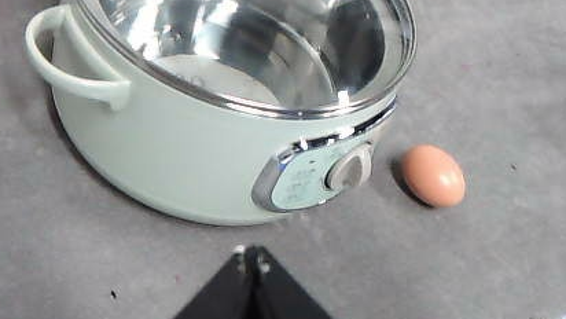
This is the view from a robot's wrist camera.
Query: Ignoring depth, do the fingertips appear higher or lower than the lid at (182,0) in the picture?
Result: Lower.
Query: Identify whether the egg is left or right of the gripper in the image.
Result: Right.
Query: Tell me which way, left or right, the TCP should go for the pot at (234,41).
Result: Left.
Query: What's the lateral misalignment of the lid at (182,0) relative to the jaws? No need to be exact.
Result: 57 millimeters to the left.
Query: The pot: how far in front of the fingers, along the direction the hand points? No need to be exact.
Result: 415 millimeters.
